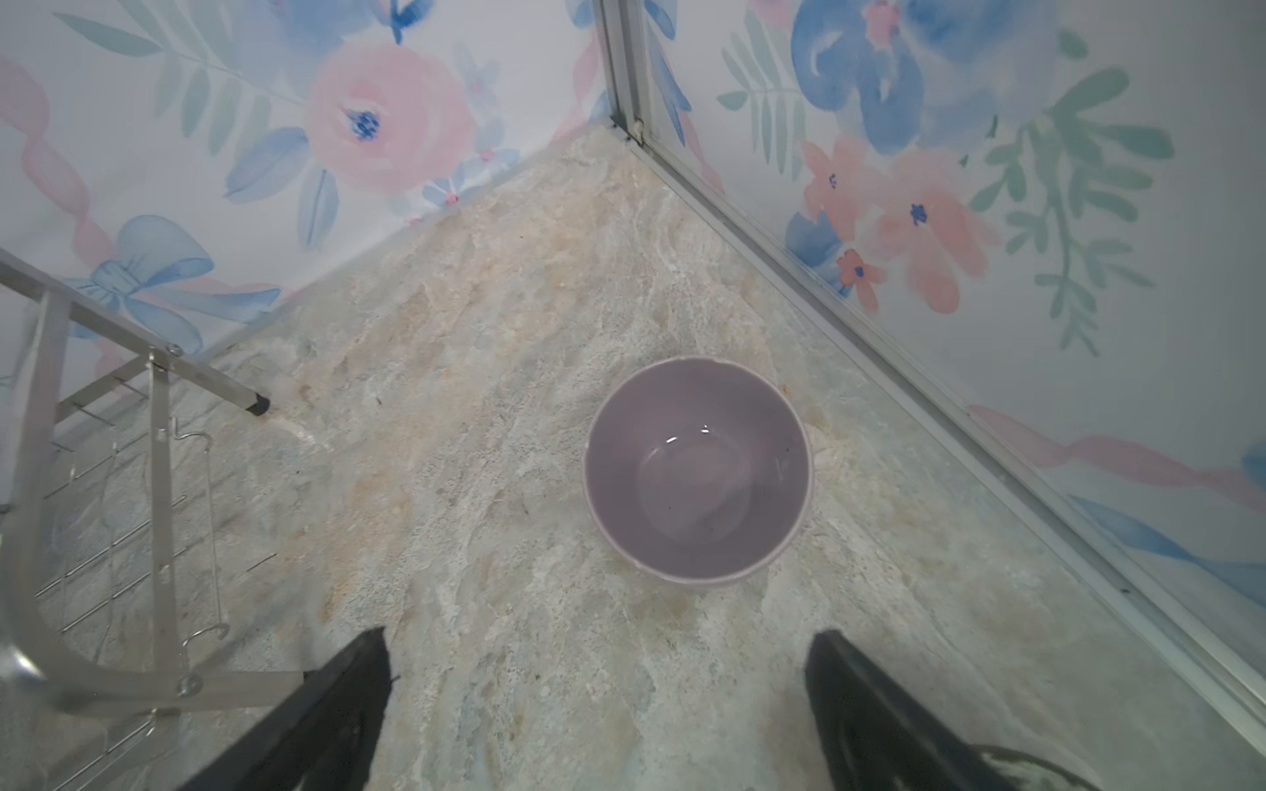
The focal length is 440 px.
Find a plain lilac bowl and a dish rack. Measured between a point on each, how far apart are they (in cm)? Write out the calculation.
Plain lilac bowl: at (696, 449), depth ~ 27.7 cm
Dish rack: at (134, 701), depth ~ 19.0 cm
Offset across the image ~ 27.7 cm
Depth offset = 27.7 - 19.0 = 8.7 cm
Straight-line distance = sqrt(offset across the image**2 + depth offset**2) = sqrt(27.7**2 + 8.7**2) = 29.0 cm
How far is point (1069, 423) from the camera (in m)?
0.253
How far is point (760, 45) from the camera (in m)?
0.312
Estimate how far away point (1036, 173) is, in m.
0.208
